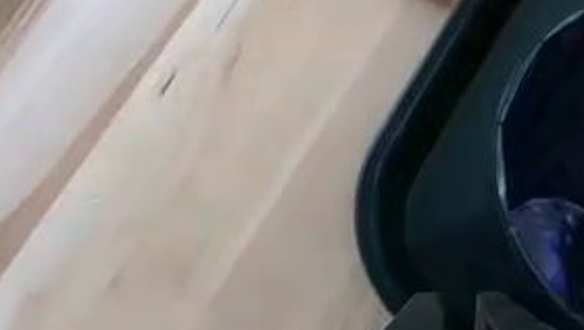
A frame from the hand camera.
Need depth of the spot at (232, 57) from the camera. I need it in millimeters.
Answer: It's about 342 millimeters away.
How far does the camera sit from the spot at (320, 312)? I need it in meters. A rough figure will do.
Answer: About 0.30 meters from the camera.
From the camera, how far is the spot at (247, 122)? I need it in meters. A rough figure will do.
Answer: Estimated at 0.33 meters.
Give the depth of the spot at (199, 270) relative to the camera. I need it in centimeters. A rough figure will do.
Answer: Depth: 32 centimeters.
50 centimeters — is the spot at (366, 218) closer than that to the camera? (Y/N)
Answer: Y
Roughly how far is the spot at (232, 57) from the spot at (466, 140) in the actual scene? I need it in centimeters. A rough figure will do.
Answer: About 12 centimeters, straight-line.
